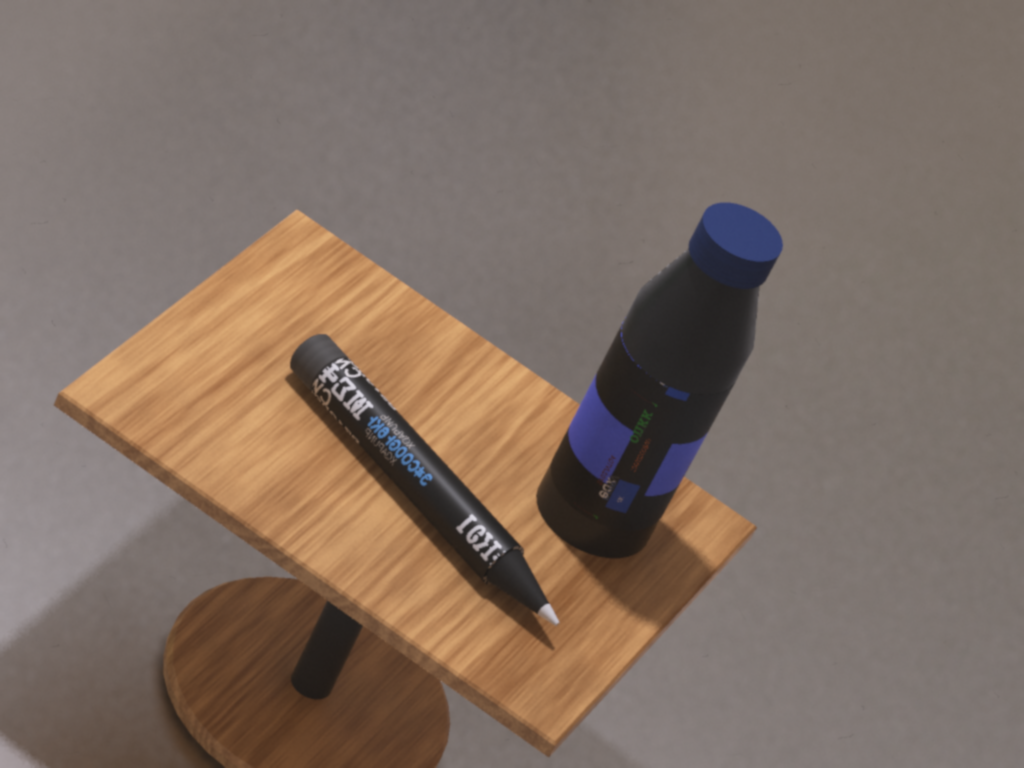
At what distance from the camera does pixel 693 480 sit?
169.0cm

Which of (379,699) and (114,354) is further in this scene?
(379,699)

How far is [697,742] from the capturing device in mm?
1569

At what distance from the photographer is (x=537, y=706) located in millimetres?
1356

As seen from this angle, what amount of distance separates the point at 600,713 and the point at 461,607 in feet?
0.647

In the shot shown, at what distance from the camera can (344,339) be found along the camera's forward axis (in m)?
1.463

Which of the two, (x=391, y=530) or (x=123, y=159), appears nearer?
(x=391, y=530)

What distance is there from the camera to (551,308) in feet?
5.715

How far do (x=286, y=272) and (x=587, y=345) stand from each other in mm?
280

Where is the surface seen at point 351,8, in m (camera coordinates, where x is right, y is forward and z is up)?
(-0.076, 1.855, 0.177)

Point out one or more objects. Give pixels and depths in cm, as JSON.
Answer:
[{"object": "marker", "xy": [418, 471], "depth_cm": 139.9}]

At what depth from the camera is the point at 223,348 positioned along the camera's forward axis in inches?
56.46

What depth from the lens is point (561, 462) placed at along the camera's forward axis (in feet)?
4.652

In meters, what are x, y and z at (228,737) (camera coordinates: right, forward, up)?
(-0.106, 1.466, -0.132)

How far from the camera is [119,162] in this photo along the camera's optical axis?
5.598 ft

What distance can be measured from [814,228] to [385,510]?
1.677ft

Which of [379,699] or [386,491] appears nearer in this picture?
[386,491]

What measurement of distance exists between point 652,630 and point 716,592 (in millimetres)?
237
